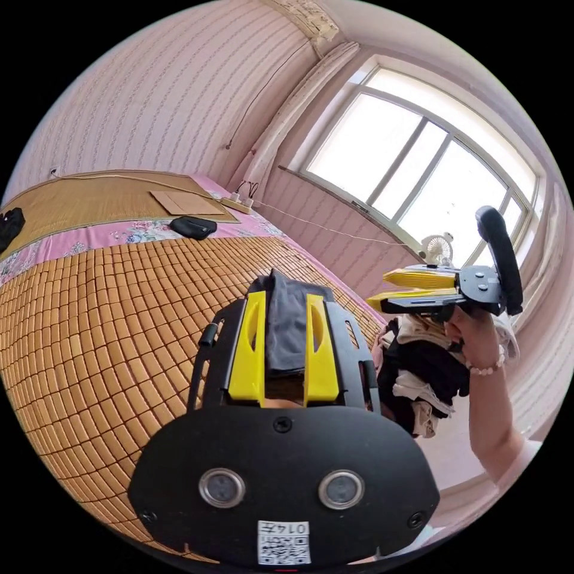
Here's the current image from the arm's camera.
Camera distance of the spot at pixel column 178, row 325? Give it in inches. Looks like 10.2 inches.
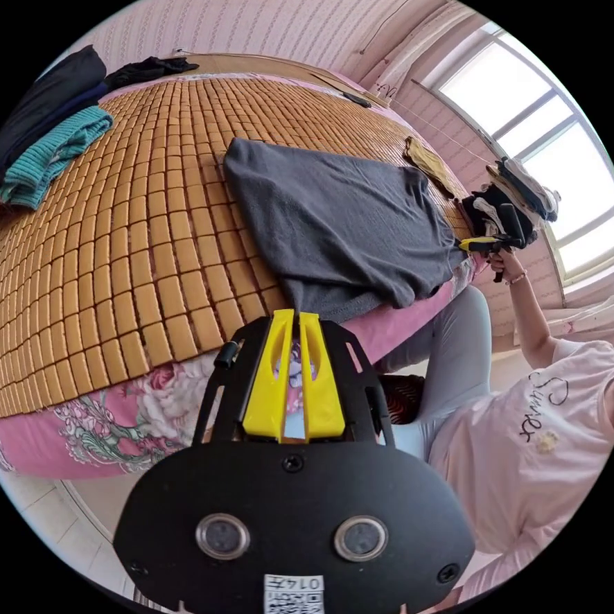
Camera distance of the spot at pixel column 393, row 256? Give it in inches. Looks like 10.9 inches.
